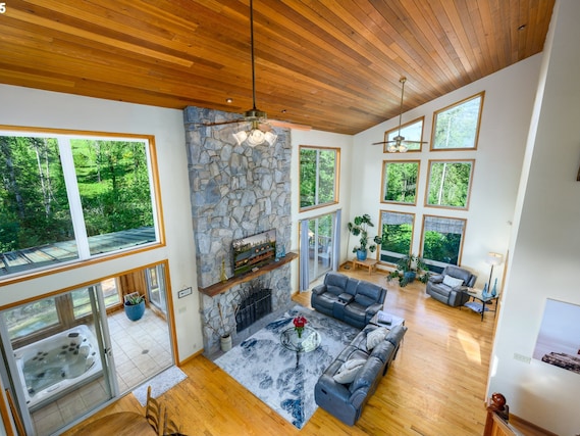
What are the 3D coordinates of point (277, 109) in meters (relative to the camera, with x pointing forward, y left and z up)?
(5.30, 0.25, 2.17)

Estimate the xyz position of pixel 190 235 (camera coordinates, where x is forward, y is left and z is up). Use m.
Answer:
(4.78, 1.82, -0.31)

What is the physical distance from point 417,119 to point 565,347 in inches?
254

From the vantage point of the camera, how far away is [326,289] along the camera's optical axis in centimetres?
714

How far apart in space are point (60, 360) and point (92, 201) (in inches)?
104

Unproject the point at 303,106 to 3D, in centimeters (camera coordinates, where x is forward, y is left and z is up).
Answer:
(544, -27, 228)

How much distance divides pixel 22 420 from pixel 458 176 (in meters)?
10.1

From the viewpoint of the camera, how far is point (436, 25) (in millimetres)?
3627

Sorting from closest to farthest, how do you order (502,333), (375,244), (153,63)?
(153,63), (502,333), (375,244)

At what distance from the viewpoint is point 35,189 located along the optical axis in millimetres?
3247

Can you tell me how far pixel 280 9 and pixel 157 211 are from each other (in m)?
3.38

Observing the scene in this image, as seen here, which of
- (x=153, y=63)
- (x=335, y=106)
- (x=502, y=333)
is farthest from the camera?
(x=335, y=106)

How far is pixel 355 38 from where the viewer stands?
3.52m

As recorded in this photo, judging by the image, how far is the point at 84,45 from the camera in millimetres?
2491

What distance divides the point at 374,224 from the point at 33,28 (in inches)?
354

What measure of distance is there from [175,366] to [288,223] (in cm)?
384

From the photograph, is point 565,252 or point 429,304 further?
point 429,304

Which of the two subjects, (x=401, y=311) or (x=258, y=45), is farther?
(x=401, y=311)

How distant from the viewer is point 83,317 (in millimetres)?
3927

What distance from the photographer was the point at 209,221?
4.85 meters

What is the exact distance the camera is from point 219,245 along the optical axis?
5.09 metres

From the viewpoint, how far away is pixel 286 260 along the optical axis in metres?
6.43
